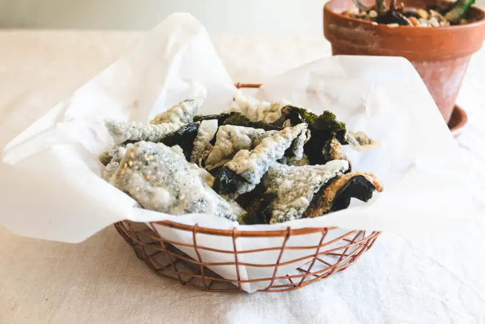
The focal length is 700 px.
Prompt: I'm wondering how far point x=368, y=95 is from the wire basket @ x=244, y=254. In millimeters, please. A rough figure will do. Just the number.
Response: 222

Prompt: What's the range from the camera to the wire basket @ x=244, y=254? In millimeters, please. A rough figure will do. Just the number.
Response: 471

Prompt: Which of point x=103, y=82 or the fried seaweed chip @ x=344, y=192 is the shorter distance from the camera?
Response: fried seaweed chip @ x=344, y=192

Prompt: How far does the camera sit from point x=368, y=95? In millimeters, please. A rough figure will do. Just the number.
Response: 621

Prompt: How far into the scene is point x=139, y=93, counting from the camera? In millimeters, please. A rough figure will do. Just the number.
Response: 662

